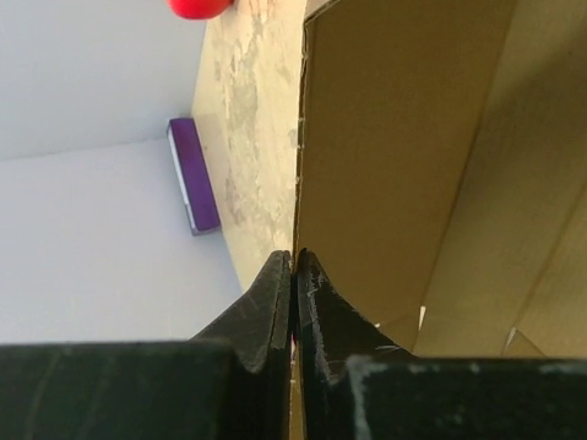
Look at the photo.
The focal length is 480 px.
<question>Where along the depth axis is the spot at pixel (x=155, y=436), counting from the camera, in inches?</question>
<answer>Depth: 1.2in.</answer>
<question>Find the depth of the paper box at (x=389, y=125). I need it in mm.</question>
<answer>It's about 169mm away.</answer>
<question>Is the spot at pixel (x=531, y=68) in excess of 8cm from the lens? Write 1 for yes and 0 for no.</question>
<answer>1</answer>
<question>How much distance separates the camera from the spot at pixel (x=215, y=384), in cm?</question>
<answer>Somewhere near 3.4cm.</answer>
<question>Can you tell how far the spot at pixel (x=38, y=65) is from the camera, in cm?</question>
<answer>I'd estimate 59.3cm.</answer>
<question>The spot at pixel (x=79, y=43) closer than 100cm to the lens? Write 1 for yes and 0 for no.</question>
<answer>1</answer>
